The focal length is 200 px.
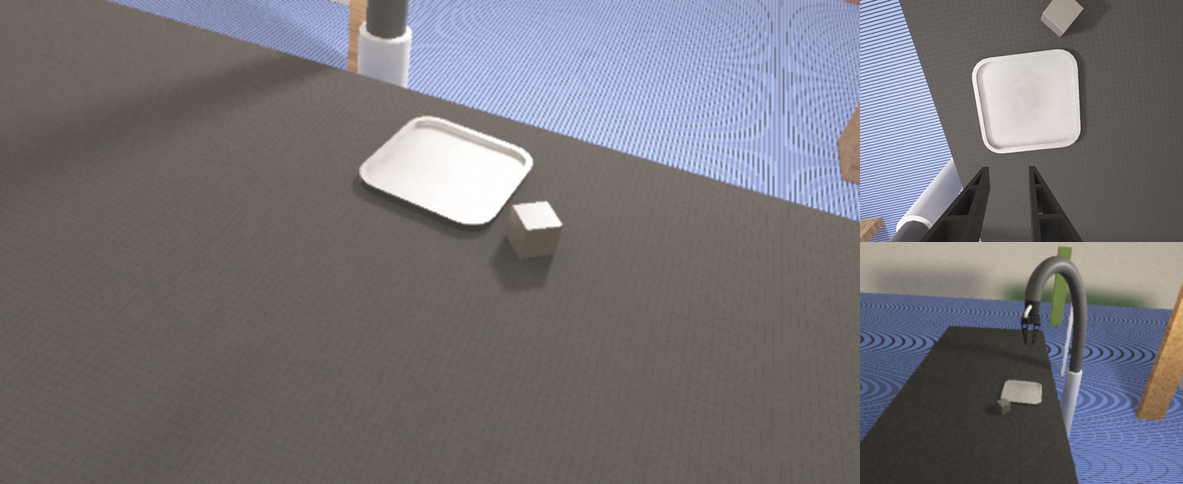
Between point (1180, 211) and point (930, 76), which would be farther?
point (1180, 211)

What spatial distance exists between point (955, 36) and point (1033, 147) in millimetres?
259

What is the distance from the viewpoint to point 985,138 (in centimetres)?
40.6

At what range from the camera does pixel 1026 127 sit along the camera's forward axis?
0.409 m

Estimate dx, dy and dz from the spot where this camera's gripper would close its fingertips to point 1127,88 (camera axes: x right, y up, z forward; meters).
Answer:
(0.213, 0.103, 0.245)

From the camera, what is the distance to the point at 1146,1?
352 millimetres

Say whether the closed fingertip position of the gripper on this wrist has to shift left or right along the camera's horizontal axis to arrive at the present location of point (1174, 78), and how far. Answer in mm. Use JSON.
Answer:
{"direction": "right", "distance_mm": 299}

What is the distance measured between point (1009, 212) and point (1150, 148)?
1.095 ft

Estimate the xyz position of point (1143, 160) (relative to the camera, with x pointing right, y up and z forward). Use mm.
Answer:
(256, -83, 426)

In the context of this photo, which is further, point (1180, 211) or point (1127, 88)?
point (1180, 211)

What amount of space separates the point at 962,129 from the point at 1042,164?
0.183 m

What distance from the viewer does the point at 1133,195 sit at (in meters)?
0.447

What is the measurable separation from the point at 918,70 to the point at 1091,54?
0.921 metres

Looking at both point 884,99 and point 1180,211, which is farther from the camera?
point 884,99

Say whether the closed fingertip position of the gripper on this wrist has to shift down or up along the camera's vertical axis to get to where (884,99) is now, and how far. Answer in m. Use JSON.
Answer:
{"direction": "up", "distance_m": 0.150}

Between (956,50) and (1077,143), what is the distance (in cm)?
30.0

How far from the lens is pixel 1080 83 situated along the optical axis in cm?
38.9

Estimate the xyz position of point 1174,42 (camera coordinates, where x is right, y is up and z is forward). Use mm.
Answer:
(278, 143, 367)

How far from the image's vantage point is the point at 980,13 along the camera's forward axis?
0.361 meters

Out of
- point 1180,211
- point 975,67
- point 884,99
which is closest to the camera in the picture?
point 975,67

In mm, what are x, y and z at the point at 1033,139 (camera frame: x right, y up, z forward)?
(25, -38, 415)

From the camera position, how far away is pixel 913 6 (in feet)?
1.181

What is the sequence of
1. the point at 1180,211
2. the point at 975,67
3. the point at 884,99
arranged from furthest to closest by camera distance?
the point at 884,99 → the point at 1180,211 → the point at 975,67

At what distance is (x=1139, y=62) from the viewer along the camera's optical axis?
37.7 cm

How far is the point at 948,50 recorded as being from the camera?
37.8cm

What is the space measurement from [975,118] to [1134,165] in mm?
348

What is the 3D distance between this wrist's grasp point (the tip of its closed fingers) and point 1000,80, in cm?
27.1
